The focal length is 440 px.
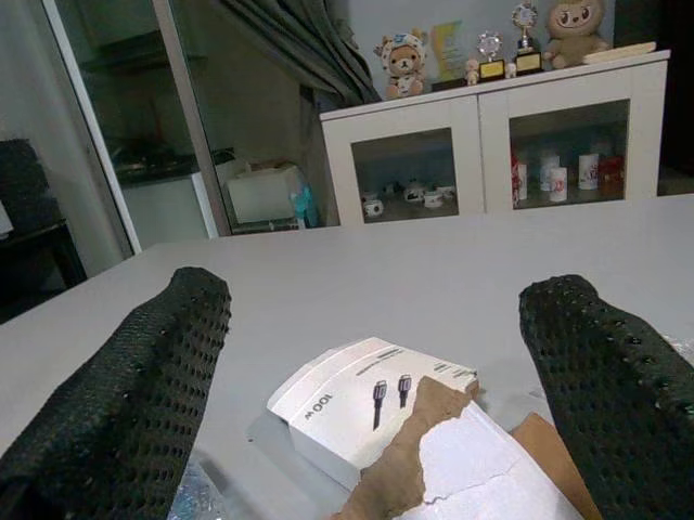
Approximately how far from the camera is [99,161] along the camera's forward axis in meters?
1.61

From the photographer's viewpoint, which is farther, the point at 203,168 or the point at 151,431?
the point at 203,168

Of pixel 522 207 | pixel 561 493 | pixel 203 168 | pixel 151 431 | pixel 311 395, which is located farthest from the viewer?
pixel 203 168

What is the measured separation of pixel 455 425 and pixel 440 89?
1.10m

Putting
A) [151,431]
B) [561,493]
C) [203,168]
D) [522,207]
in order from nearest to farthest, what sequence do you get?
[151,431] → [561,493] → [522,207] → [203,168]

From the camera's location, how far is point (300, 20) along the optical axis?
1.22 metres

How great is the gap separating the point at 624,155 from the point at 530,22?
0.43 m

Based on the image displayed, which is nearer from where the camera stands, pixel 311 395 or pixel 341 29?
pixel 311 395

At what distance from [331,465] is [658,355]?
0.20 m

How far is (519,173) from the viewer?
100.2cm

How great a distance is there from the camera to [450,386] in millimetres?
257

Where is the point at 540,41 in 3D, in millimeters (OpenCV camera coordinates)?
(498, -544, 1118)

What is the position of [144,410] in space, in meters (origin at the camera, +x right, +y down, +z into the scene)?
(-0.029, 0.022, 0.064)

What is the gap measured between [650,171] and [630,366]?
1.05m

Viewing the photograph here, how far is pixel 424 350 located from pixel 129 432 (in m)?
0.30

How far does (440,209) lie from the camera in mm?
1050

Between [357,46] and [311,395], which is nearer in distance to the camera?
[311,395]

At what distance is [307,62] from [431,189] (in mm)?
536

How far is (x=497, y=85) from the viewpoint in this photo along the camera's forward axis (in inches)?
36.38

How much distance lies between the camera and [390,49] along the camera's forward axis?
1133mm

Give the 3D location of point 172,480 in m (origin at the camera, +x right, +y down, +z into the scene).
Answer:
(-0.028, 0.037, 0.072)

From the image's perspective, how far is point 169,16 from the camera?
1387 millimetres

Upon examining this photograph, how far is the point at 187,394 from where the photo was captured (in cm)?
7.8
